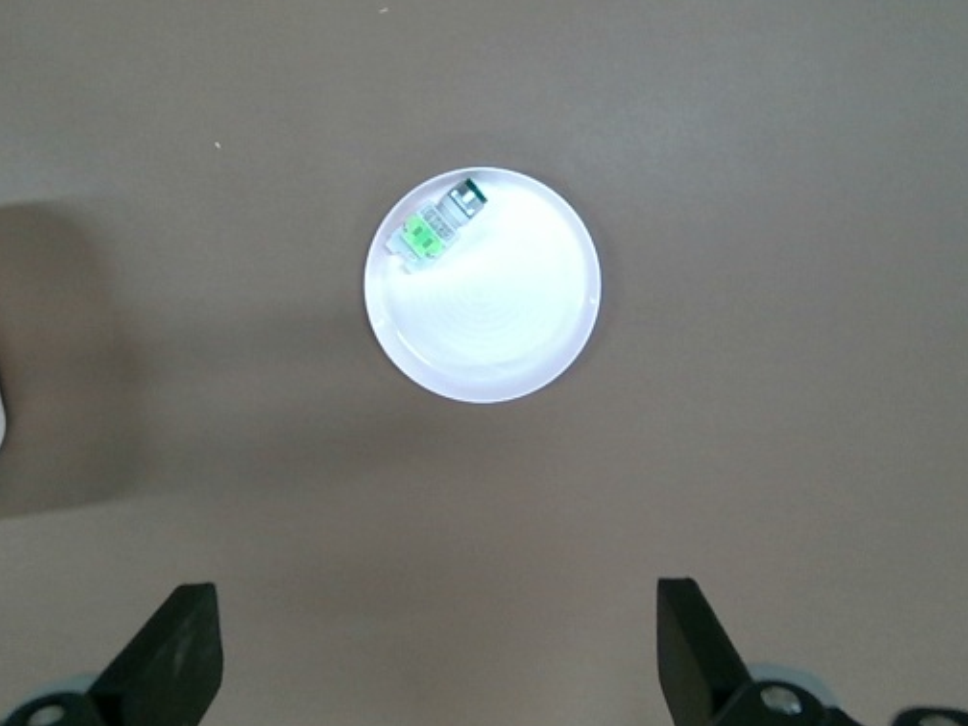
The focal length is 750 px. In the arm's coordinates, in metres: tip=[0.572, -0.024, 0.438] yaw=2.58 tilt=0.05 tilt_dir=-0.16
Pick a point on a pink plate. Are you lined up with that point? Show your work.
Pink plate: at (506, 333)
Where the gripper would land: (495, 323)
Offset right in the image ≈ 0.009 m
Offset up in the image ≈ -0.009 m
Image right, in the arm's axes = (cos(yaw), sin(yaw)) = (cos(2.58), sin(2.58)) = (-0.846, 0.533)
Image up, in the arm's axes = (-sin(yaw), cos(yaw)) = (-0.533, -0.846)
Move = offset right × image right + offset up × image up = 0.009 × (-0.846, 0.533) + (-0.009) × (-0.533, -0.846) = (-0.003, 0.012) m
Target = tip + move = (0.572, -0.024) + (-0.003, 0.012) = (0.569, -0.012) m
Distance to move = √((-0.003)² + 0.012²) = 0.012 m
Lined up (within 0.02 m)? 0.012 < 0.02, so yes
